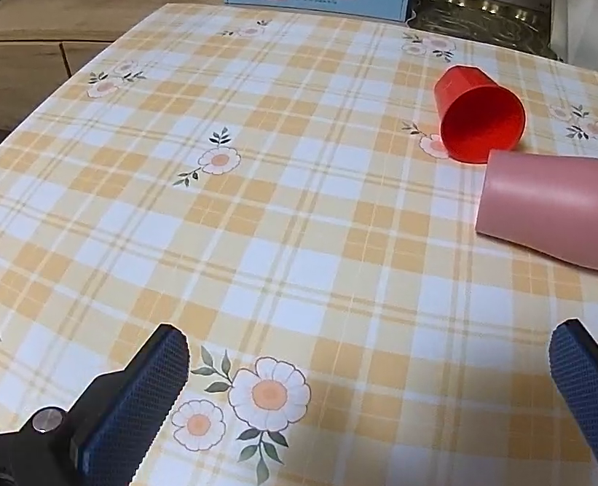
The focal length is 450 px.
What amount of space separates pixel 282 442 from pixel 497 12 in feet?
2.223

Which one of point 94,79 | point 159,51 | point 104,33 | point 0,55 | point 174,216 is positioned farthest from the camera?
point 0,55

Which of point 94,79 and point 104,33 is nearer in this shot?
point 94,79

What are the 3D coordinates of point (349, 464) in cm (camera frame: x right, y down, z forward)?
(2.0, 10.4, 19.0)

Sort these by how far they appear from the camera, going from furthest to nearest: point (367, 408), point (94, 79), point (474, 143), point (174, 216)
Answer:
point (94, 79)
point (474, 143)
point (174, 216)
point (367, 408)

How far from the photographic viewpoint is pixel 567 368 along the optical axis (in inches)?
3.74

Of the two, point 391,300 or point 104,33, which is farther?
point 104,33

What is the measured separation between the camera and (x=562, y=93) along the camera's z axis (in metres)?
0.393

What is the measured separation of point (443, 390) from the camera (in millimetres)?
211

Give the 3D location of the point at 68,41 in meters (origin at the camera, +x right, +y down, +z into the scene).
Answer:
(-0.384, -0.306, 0.601)

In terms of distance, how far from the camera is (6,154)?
0.335m

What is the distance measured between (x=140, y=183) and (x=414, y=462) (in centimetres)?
25.1

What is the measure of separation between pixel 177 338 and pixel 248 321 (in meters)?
0.131

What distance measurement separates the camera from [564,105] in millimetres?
378

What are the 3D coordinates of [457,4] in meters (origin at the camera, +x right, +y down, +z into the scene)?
(0.237, -0.368, 0.592)

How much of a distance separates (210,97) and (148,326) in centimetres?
22.3

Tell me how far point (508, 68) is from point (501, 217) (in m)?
0.268

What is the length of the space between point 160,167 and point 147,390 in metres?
0.251

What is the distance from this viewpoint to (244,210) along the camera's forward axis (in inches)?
11.49

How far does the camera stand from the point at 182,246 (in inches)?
10.73

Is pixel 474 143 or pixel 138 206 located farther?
pixel 474 143

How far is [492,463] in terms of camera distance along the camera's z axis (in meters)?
0.183

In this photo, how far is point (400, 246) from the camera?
270mm
